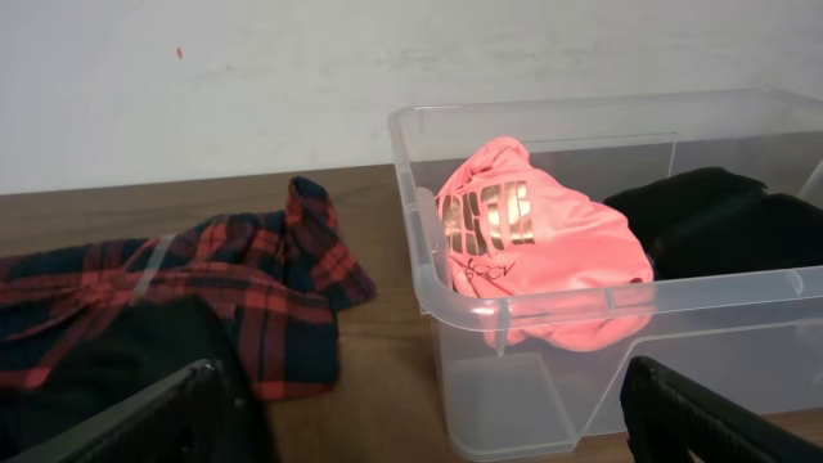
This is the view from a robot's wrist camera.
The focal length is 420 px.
Input: Suppose the arm on whichever side of the frame is closer handles the dark garment at (158, 338). Is that the left-side arm?
Output: yes
Input: Suppose a robot drags the plaid cloth at (266, 264) a little to the right. Relative to the image, is that toward the centre or away from the centre?
Output: toward the centre
